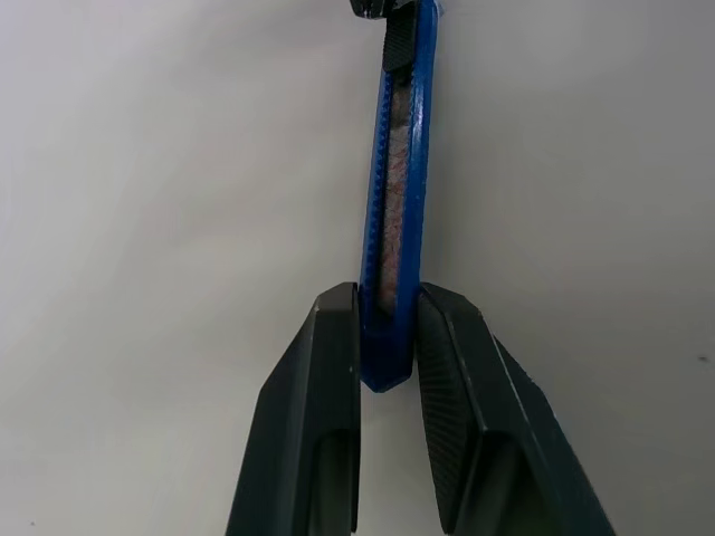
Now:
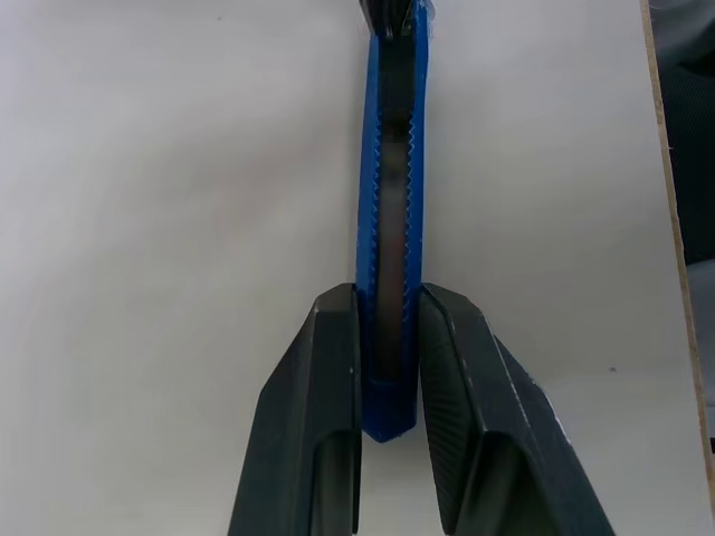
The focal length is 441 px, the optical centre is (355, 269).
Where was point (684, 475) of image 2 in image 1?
out of view
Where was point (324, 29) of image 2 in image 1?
out of view
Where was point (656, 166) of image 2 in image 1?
out of view
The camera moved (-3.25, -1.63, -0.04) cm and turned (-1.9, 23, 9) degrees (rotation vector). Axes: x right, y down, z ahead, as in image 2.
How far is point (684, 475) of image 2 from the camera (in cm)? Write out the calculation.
Same point in image 1: out of view, so can't triangulate
Depth by eye ≈ 8.3 cm
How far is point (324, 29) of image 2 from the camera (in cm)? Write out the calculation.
Same point in image 1: out of view, so can't triangulate
Depth by eye ≈ 11.5 cm
